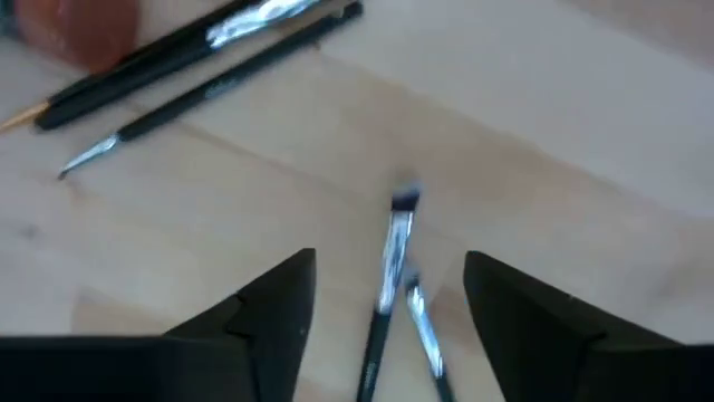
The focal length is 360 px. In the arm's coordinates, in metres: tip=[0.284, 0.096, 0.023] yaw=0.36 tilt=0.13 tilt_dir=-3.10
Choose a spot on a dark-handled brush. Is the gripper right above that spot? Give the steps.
Dark-handled brush: pixel (405, 197)
Where the gripper would land: (395, 220)
Offset right in the picture ≈ 0.003 m
Offset up in the picture ≈ 0.011 m
Picture right, in the arm's axes = (cos(yaw), sin(yaw)) = (cos(0.36), sin(0.36)) = (0.936, 0.352)
Picture up, in the arm's axes = (-sin(yaw), cos(yaw)) = (-0.352, 0.936)
Move = offset right × picture right + offset up × picture up = 0.003 × (0.936, 0.352) + 0.011 × (-0.352, 0.936) = (-0.001, 0.011) m
Target = tip + move = (0.284, 0.096) + (-0.001, 0.011) = (0.283, 0.107) m
Distance to move = √((-0.001)² + 0.011²) = 0.011 m
Lined up (within 0.02 m)? 0.011 < 0.02, so yes
